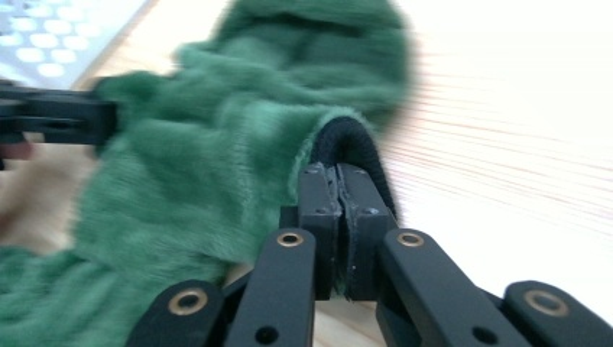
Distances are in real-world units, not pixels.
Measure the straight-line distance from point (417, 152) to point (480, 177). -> 1.0 inches.
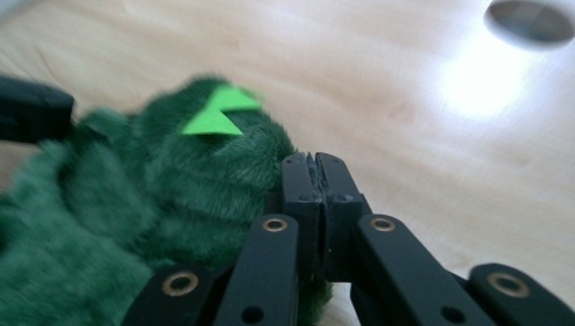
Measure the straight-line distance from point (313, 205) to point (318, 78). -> 4.4 inches.
